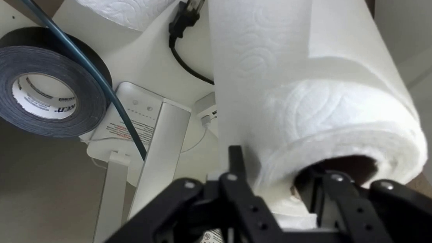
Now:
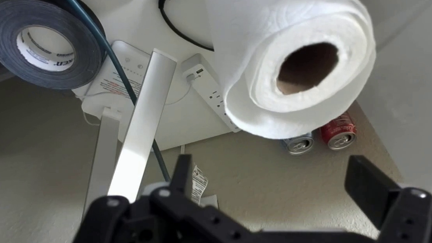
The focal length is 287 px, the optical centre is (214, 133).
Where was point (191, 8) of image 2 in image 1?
[206, 45]
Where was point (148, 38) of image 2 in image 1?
[158, 78]
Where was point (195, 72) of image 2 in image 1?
[211, 114]
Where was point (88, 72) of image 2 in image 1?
[92, 118]
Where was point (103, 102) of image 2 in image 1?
[110, 147]
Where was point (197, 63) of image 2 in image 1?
[212, 104]
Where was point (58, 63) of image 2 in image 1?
[59, 109]
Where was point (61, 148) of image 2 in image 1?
[68, 187]
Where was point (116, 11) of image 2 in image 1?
[122, 51]
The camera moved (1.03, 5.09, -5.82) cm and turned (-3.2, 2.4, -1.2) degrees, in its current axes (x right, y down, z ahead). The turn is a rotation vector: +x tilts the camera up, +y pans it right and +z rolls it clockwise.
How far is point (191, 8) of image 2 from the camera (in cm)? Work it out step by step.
In image 1: (206, 45)
Lens distortion: small
Corrected for the turn = (206, 45) rotated by (3.2, -2.4, 1.2) degrees = (196, 27)
Disparity in y = 27 - 8 = 19 px
Pixels from centre = 27 - 133 = -106 px
Depth = (focal length · move down - pixels from centre · move ahead) / disparity = (287 · 5.09 - (-106) · (-5.82)) / 19 = (1460.83 - 616.92) / 19 = 843.91 / 19 = 44.4 cm
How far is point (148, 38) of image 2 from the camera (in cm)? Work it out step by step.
In image 1: (158, 78)
Lens distortion: small
Corrected for the turn = (158, 78) rotated by (3.2, -2.4, 1.2) degrees = (146, 59)
Disparity in y = 59 - 38 = 21 px
Pixels from centre = 59 - 133 = -74 px
Depth = (focal length · move down - pixels from centre · move ahead) / disparity = (287 · 5.09 - (-74) · (-5.82)) / 21 = (1460.83 - 430.68) / 21 = 1030.15 / 21 = 49.1 cm
